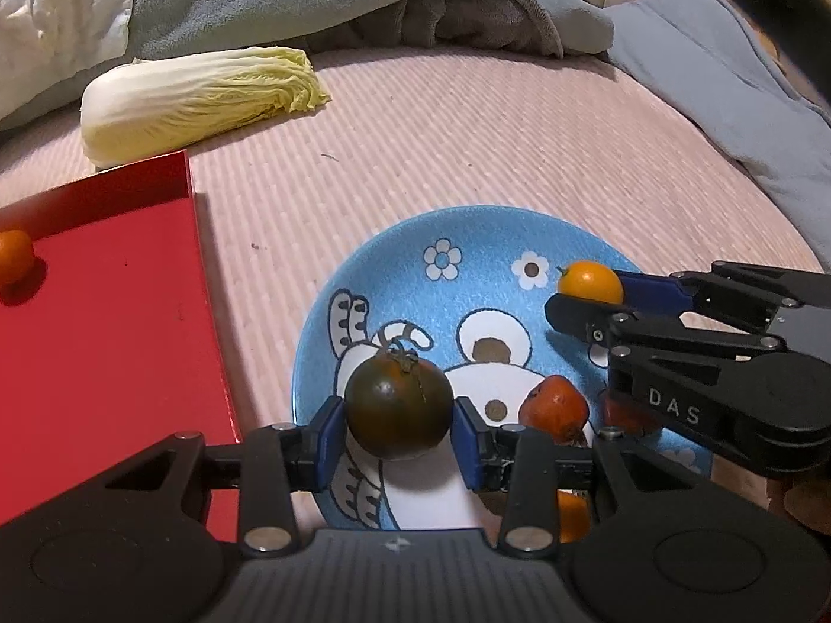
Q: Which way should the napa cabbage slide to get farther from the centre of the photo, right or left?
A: left
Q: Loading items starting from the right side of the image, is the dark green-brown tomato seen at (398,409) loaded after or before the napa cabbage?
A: before
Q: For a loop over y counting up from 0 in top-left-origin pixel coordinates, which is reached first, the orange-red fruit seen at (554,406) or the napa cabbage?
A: the napa cabbage
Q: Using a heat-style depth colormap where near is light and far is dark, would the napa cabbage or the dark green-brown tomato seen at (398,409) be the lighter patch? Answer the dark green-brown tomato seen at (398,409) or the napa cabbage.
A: the dark green-brown tomato
